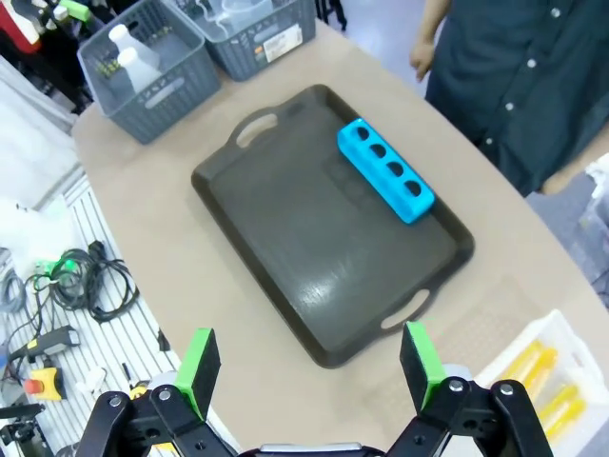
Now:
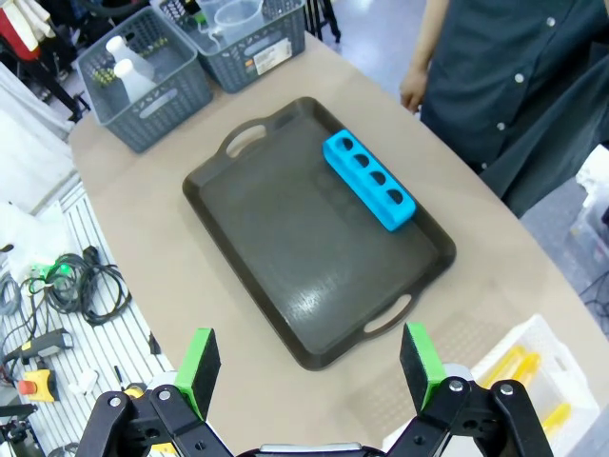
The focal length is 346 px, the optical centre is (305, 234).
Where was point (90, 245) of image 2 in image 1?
[96, 239]
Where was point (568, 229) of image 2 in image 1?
[577, 221]
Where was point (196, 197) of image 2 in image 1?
[205, 189]
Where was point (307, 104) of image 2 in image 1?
[320, 92]
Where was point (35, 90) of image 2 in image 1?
[37, 83]
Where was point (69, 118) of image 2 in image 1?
[72, 110]
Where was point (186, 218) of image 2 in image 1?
[195, 211]
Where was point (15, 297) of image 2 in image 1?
[20, 294]
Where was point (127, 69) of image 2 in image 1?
[131, 58]
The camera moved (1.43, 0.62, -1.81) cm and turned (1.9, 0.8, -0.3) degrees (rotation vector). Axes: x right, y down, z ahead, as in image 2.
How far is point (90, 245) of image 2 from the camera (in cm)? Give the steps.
Same point in image 1: (96, 239)
Lens distortion: too large to triangulate
Depth ≈ 72.1 cm
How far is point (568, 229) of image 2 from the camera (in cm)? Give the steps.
Same point in image 1: (577, 221)
Lens distortion: too large to triangulate
Depth ≈ 133.7 cm
